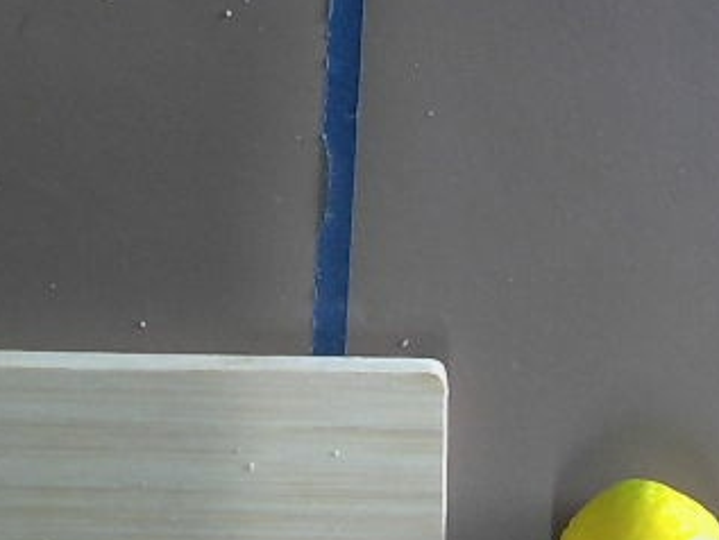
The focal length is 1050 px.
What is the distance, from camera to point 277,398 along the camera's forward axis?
311 millimetres

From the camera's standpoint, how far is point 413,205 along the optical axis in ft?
1.02

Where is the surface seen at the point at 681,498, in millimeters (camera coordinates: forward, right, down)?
(301, 93, 66)

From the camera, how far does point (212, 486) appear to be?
1.034ft

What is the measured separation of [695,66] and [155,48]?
0.16m

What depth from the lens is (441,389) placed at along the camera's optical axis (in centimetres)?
30.9

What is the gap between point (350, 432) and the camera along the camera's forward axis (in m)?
0.31

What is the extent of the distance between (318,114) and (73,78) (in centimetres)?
7.2

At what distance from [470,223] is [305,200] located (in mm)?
50

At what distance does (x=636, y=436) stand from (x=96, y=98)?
0.19m

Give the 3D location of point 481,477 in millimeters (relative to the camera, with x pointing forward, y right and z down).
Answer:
(322, 37, 62)

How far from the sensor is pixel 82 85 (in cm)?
31.2

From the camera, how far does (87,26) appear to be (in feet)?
1.01

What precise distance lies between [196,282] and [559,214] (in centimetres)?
11.0

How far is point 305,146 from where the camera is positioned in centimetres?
31.0

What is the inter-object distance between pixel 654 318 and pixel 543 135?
0.07 metres

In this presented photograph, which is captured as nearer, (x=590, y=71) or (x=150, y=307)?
(x=590, y=71)

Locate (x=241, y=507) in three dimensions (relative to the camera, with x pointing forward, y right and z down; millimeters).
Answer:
(316, -34, 68)

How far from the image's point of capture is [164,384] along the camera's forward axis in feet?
1.02
